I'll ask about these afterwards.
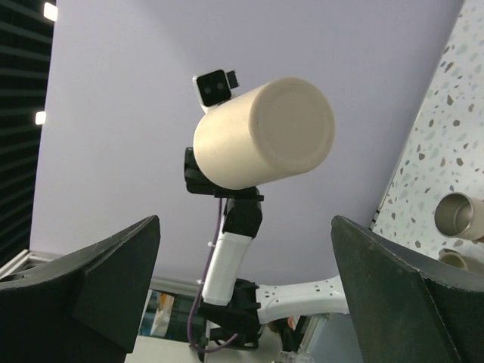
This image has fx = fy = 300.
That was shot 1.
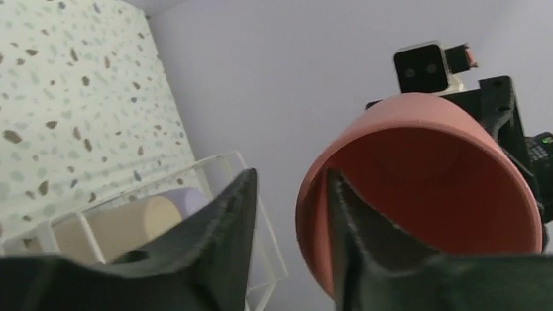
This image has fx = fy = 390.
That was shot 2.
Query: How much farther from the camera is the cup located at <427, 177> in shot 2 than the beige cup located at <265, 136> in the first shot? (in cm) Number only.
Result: 4.0
